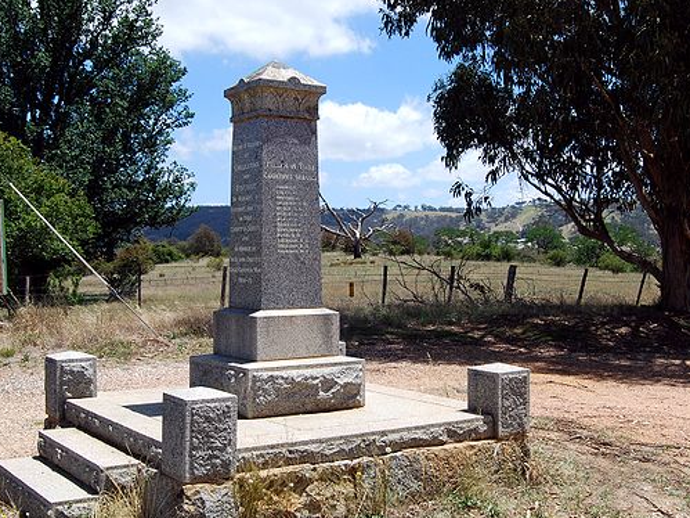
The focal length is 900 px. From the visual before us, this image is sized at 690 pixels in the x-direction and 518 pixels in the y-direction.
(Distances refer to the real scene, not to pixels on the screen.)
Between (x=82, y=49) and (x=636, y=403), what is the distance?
948 inches

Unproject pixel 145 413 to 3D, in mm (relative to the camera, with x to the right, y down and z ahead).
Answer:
(-1613, 1249, 7273)

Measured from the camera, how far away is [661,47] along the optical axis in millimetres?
15807

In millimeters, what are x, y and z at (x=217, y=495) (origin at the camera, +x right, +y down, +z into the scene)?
(-799, 1476, 5668)

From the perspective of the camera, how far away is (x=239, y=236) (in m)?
7.63

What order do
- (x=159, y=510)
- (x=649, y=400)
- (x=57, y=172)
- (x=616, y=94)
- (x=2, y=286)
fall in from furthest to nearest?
(x=57, y=172), (x=616, y=94), (x=2, y=286), (x=649, y=400), (x=159, y=510)

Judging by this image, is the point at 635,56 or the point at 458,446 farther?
the point at 635,56

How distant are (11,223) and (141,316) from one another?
4680 mm

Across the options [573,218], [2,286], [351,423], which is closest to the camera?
[351,423]

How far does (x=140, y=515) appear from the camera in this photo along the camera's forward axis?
5.86 m

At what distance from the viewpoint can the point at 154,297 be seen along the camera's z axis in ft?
90.7

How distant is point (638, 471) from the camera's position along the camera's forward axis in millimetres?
7665

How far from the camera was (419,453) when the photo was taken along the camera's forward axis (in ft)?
21.9

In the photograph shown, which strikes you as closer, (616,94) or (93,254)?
(616,94)

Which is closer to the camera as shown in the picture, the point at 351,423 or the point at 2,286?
the point at 351,423

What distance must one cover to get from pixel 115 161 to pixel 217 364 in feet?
75.6

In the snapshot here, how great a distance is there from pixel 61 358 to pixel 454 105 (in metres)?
13.7

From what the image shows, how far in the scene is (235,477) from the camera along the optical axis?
19.1 feet

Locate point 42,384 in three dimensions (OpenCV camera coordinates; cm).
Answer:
(-421, 174, 1240)

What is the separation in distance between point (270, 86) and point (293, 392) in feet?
8.15

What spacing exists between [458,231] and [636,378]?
31.8 meters

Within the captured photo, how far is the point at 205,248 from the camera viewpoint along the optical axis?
63751 mm

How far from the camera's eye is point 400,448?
21.8 ft
